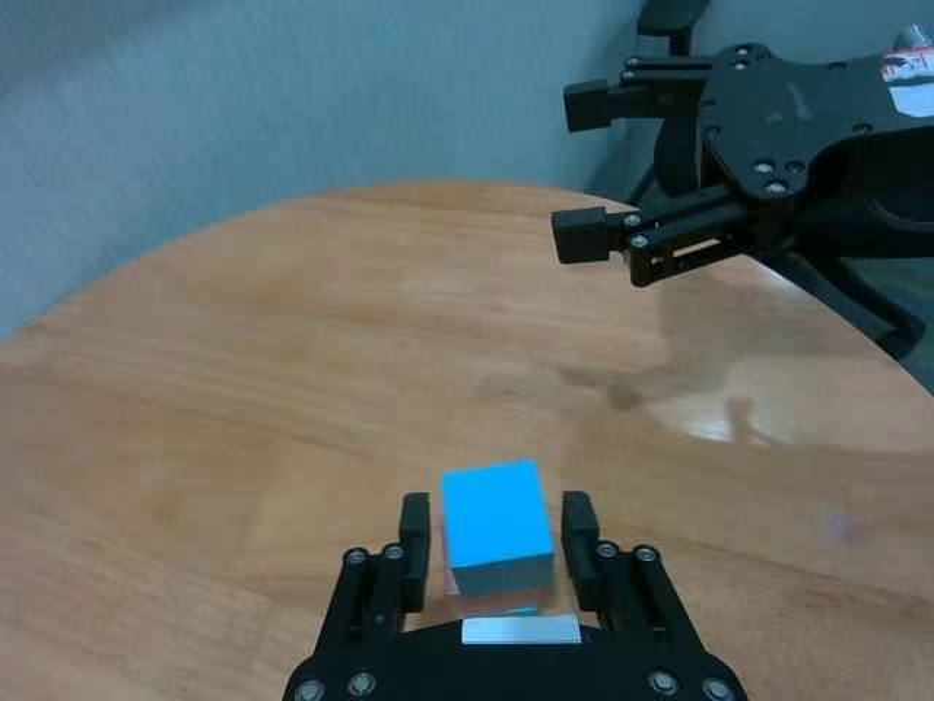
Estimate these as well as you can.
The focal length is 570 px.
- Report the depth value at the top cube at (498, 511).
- 16.8 centimetres
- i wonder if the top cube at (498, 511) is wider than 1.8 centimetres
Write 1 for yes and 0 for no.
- 1
